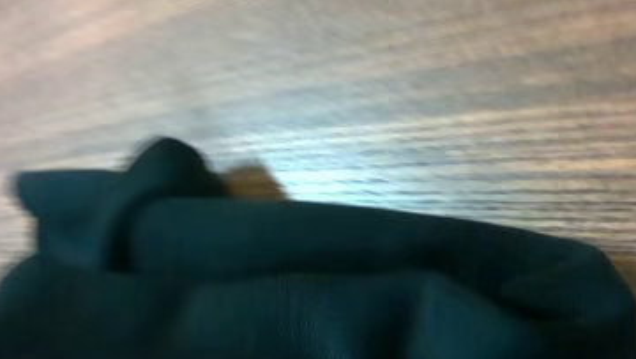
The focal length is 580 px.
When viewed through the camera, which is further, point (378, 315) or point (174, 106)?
point (174, 106)

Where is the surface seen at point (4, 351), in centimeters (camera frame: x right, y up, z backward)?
(-10.0, -5.5, -19.2)

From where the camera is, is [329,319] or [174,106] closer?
[329,319]

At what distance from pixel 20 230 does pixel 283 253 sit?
17.1cm

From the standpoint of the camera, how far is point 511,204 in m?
0.121

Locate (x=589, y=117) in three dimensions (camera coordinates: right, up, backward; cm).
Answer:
(5.7, 1.3, -11.5)

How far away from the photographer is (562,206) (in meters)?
0.114

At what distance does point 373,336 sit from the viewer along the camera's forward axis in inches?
4.87

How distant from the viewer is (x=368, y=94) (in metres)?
0.156

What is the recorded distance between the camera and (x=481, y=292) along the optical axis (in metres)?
0.114

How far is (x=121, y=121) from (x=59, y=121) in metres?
0.051

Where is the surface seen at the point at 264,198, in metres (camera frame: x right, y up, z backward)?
(-0.015, -0.006, -0.172)

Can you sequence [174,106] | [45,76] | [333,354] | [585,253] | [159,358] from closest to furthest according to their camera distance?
1. [585,253]
2. [333,354]
3. [159,358]
4. [174,106]
5. [45,76]

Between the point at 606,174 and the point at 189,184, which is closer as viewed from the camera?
the point at 606,174

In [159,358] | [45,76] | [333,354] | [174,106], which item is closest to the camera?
[333,354]

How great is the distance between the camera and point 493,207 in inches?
4.87

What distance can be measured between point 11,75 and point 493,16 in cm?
26.9

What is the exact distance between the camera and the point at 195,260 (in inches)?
6.32

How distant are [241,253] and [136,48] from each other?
0.126m

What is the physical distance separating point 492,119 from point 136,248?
10.8 centimetres

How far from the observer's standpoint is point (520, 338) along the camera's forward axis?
10.1cm

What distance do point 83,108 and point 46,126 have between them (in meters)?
0.031

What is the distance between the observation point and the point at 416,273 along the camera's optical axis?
123 mm
